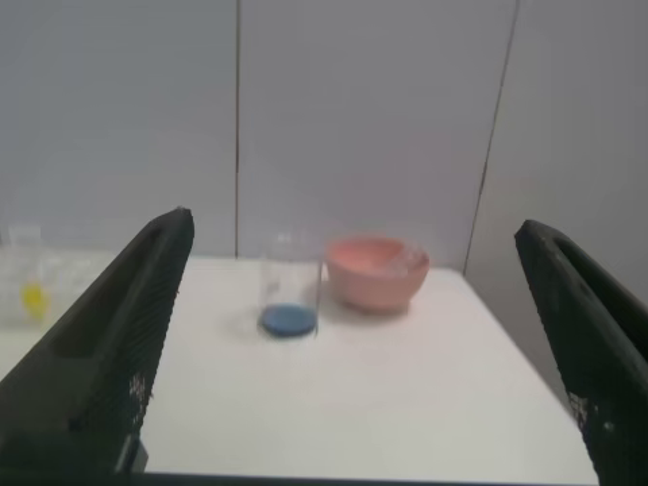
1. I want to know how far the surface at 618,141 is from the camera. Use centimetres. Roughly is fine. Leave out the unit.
71
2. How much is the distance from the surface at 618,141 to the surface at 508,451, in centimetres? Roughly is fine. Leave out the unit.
57
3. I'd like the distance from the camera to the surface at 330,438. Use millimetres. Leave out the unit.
389
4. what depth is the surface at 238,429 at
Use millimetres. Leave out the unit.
390
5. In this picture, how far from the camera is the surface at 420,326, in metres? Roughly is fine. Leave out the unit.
0.59
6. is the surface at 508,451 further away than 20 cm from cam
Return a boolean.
true
